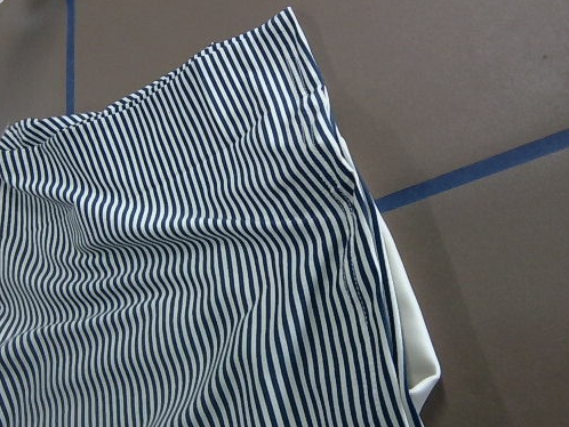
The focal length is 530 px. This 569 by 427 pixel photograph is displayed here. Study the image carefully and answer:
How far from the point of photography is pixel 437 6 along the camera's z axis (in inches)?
13.41

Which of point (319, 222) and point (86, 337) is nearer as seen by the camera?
point (319, 222)

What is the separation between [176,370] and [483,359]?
7.45 inches

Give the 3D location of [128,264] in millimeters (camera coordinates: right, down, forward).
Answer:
(-116, 38, 396)

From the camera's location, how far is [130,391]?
35.5cm

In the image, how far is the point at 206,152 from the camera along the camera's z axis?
0.390m

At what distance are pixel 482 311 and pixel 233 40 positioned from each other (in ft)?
0.881

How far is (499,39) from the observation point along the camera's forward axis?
31.3 cm

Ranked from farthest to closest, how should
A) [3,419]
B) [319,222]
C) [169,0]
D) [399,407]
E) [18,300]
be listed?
[169,0]
[18,300]
[3,419]
[319,222]
[399,407]

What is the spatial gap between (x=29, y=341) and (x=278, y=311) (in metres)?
0.208

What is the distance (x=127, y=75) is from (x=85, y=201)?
126 mm

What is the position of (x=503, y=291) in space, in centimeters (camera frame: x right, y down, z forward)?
(11.2, 4.0, 26.9)

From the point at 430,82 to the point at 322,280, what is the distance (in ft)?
0.456

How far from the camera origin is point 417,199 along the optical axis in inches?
12.08

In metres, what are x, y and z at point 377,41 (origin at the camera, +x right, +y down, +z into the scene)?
(0.063, -0.116, 0.354)

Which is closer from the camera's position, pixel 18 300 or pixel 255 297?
pixel 255 297

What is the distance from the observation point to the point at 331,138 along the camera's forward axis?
32.5 centimetres

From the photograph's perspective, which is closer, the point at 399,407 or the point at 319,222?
the point at 399,407

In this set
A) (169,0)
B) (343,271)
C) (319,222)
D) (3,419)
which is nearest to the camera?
(343,271)

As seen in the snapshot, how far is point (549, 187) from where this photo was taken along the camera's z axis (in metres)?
0.274

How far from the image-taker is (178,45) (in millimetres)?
448

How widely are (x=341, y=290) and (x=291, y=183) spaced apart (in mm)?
77

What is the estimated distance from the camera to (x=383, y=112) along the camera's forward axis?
336 mm
